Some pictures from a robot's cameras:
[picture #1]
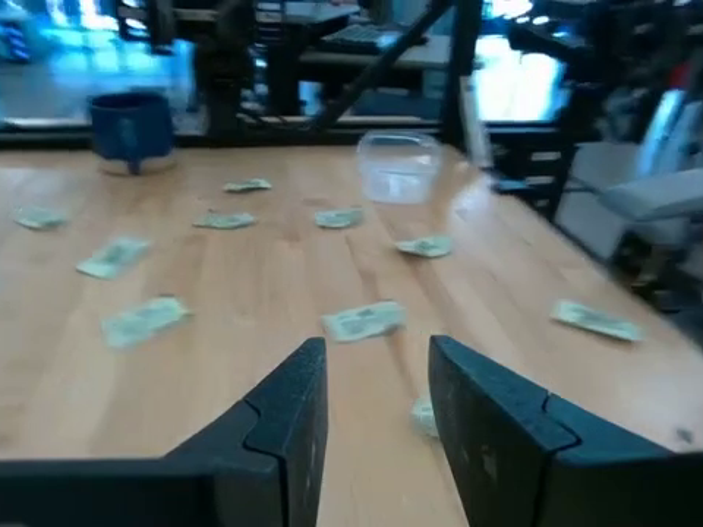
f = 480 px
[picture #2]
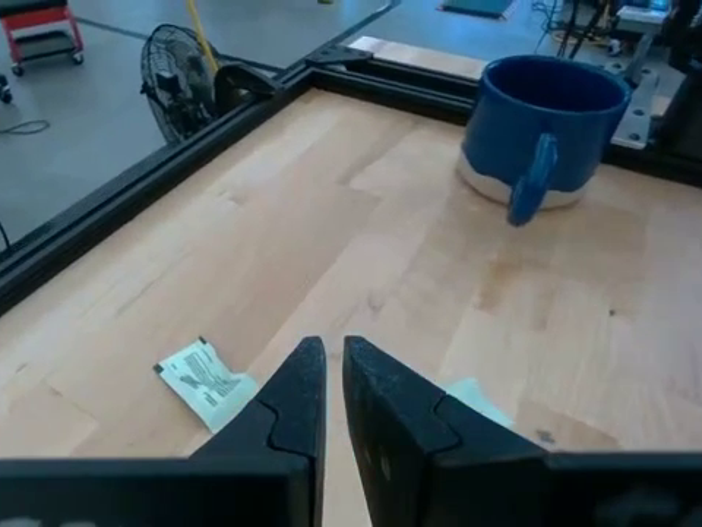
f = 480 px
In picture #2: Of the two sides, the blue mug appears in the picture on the right.
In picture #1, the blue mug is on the left.
